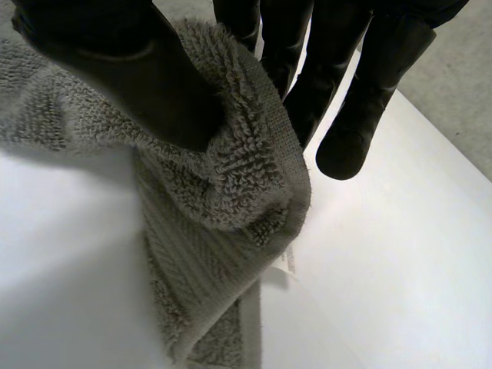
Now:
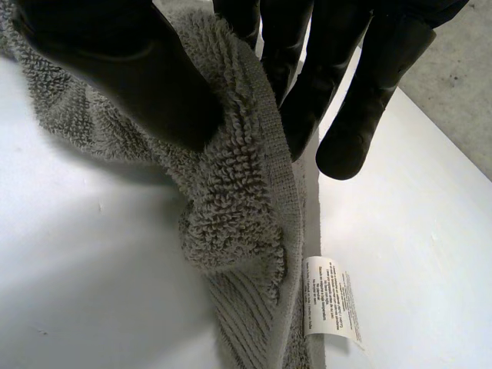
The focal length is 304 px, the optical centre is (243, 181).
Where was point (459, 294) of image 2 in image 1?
[406, 236]
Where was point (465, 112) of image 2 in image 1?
[423, 73]
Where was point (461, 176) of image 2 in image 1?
[419, 134]
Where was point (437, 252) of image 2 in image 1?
[387, 199]
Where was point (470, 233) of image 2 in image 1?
[422, 183]
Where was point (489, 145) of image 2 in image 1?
[445, 105]
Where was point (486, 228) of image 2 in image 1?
[439, 180]
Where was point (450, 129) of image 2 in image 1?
[409, 91]
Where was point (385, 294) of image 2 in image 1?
[330, 235]
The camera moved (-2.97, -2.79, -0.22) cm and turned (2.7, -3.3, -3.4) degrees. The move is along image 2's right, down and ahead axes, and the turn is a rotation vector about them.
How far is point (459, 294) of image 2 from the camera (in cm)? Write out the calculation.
In image 1: (406, 236)
Lens distortion: small
With the camera's turn undone = (406, 236) rotated by (-2.7, 3.3, 3.4) degrees = (427, 264)
Parallax in x = 427 - 459 = -32 px
Pixels from centre = 427 - 243 = 184 px
Depth = (focal length × move right - pixels from centre × move ahead) / parallax = (304 × (-2.97) - 184 × (-0.22)) / (-32) = (-902.88 - (-40.48)) / (-32) = -862.4 / (-32) = 26.9 cm
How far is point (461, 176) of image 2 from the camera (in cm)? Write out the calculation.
In image 1: (419, 134)
Lens distortion: small
With the camera's turn undone = (419, 134) rotated by (-2.7, 3.3, 3.4) degrees = (444, 158)
Parallax in y = 158 - 176 = -18 px
Pixels from centre = 158 - 181 = -23 px
Depth = (focal length × move down - pixels from centre × move ahead) / parallax = (304 × (-2.79) - (-23) × (-0.22)) / (-18) = (-848.16 - 5.06) / (-18) = -853.22 / (-18) = 47.4 cm
